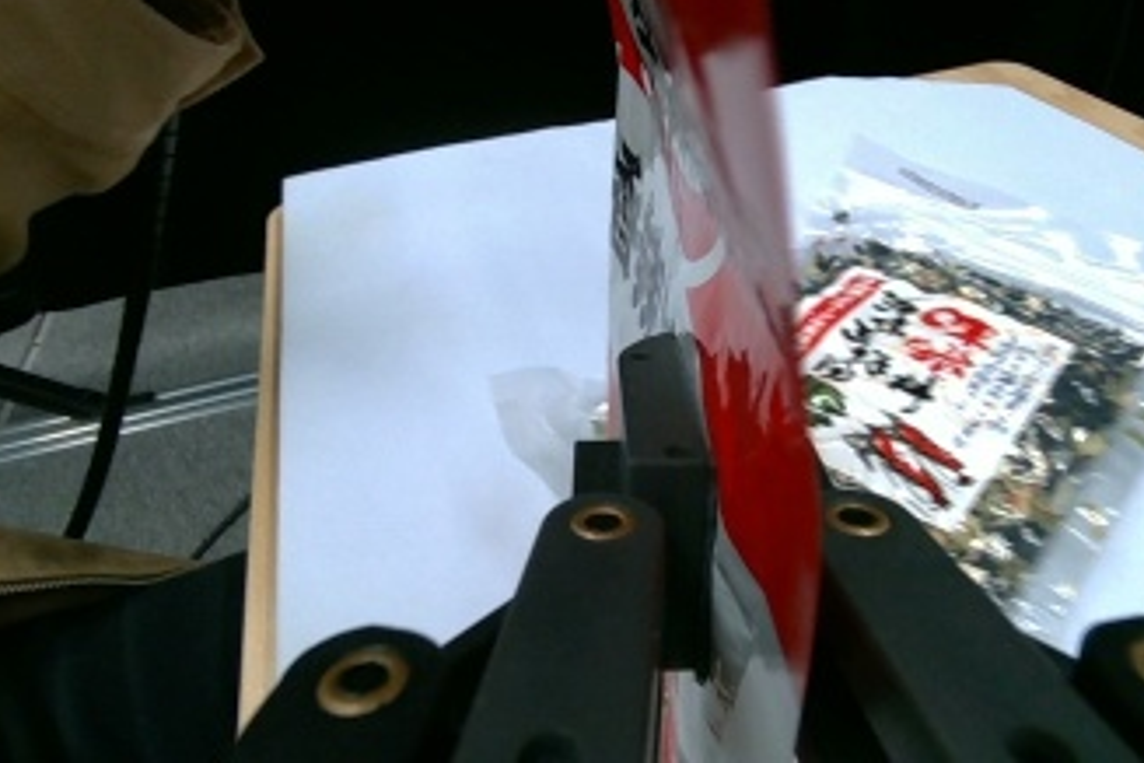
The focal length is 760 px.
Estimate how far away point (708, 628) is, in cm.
8.3
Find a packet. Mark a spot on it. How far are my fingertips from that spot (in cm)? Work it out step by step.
Where the fingertips would meet: at (678, 402), depth ≈ 11.2 cm
Packet: at (1012, 341), depth ≈ 30.7 cm
Forward = object depth - fingertip depth = 30.7 - 11.2 = 19.5 cm
Right of the fingertips ≈ 15.2 cm
Down from the fingertips ≈ -1.0 cm
Distance = sqrt(forward^2 + right^2 + down^2) = sqrt(19.5^2 + 15.2^2 + (-1.0)^2) = 24.7 cm
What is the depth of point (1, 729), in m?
0.30
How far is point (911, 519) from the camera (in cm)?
7.4
